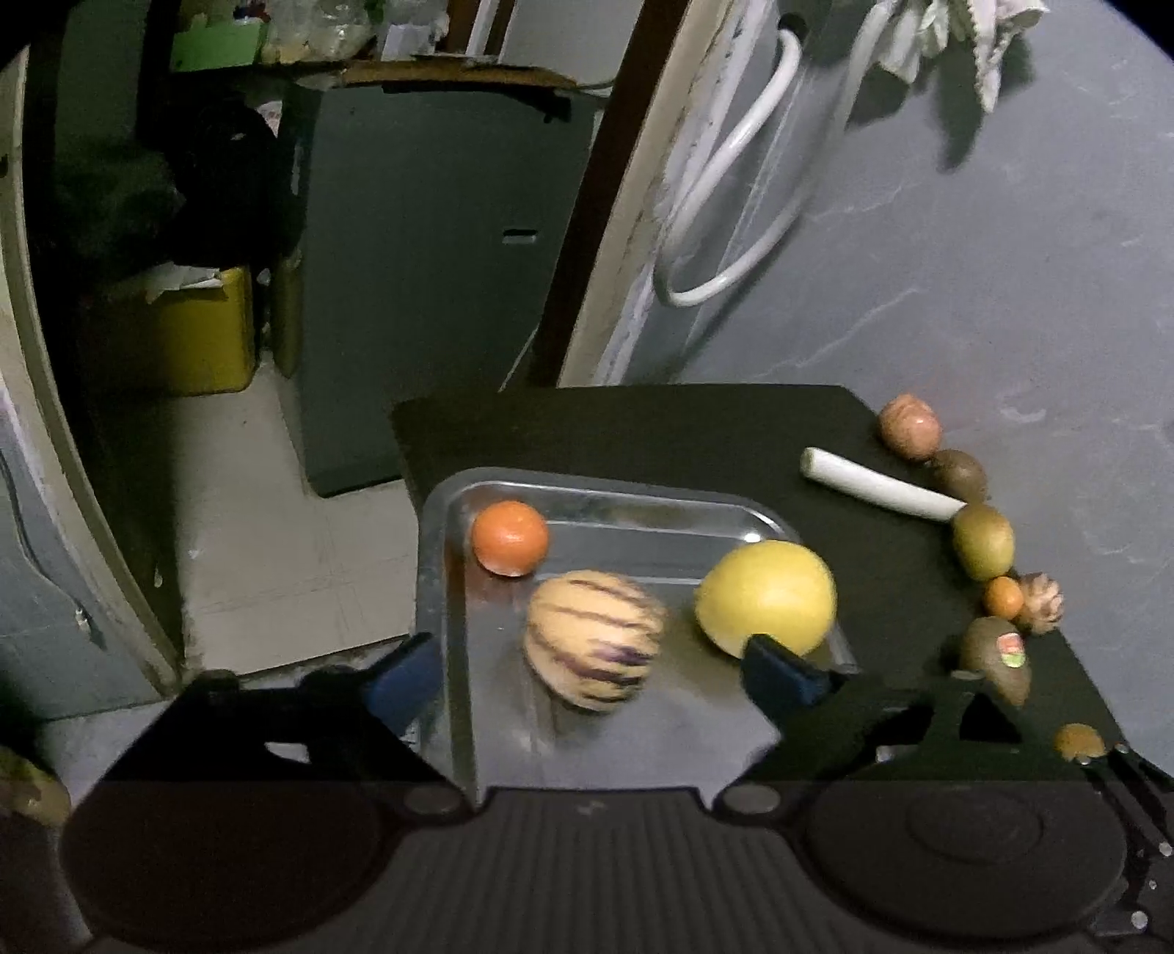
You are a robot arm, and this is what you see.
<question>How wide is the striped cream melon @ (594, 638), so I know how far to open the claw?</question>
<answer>roughly 4.7 centimeters</answer>
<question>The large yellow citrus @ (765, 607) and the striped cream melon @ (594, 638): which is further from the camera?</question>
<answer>the large yellow citrus</answer>
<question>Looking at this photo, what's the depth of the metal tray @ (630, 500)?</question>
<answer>roughly 28.8 centimeters</answer>
